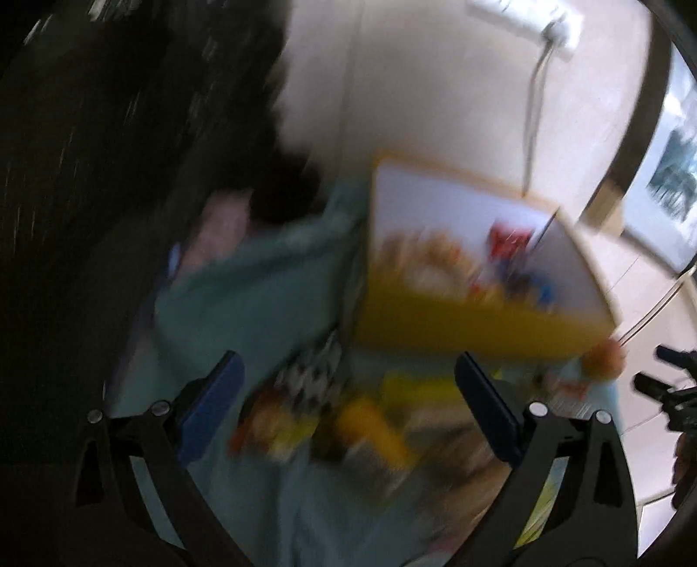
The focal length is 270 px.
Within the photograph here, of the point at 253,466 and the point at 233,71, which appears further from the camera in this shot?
the point at 233,71

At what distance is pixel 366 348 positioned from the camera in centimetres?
26.4

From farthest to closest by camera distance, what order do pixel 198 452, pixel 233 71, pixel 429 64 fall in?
1. pixel 429 64
2. pixel 233 71
3. pixel 198 452

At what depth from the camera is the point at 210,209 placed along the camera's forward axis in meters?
0.348

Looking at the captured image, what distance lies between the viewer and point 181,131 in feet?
0.858

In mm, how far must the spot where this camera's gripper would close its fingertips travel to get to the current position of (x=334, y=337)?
128

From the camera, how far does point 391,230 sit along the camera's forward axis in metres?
0.395

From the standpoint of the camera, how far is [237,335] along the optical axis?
252 mm

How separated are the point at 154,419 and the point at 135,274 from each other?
22.4 centimetres

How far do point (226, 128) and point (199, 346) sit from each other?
10.12 inches

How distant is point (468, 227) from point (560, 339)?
0.230 meters

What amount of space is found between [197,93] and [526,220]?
508 mm

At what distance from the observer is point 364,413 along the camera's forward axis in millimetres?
194

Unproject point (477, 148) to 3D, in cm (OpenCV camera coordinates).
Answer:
(19.0, -19.0, 32.9)

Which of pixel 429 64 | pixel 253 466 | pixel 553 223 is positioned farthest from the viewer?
pixel 553 223

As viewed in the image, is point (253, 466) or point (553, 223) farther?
point (553, 223)

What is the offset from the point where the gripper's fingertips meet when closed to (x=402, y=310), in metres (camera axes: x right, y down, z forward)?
(0.042, -0.010, 0.070)

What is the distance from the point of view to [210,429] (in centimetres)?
7.3

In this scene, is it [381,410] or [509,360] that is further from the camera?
[509,360]

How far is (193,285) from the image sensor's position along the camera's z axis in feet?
0.838

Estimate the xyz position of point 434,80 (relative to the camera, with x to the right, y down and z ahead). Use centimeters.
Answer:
(11.4, -25.7, 26.9)

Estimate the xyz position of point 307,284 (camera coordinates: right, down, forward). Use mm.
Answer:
(-44, 7, 292)

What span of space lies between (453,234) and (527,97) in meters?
0.254

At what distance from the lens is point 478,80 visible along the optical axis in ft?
0.827

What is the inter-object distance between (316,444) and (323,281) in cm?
17.1

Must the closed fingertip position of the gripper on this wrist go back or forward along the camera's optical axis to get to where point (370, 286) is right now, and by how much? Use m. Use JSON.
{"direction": "forward", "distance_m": 0.056}

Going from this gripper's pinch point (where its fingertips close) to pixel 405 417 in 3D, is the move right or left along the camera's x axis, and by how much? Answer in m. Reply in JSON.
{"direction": "right", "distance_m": 0.048}
